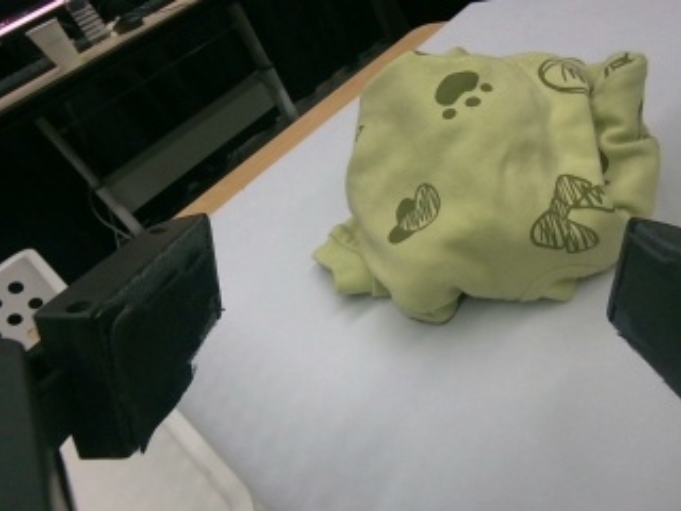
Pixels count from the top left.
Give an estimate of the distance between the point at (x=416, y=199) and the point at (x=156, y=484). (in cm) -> 19.0
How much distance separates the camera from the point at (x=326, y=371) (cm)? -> 24.7
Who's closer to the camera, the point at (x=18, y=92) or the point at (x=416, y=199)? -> point at (x=416, y=199)
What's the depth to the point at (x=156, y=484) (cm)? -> 23.5
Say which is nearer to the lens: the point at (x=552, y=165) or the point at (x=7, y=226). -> point at (x=552, y=165)
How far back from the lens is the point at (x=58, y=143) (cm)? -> 148.2
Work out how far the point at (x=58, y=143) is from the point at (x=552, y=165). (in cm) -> 162.0
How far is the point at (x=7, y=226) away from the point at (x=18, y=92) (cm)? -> 64.6
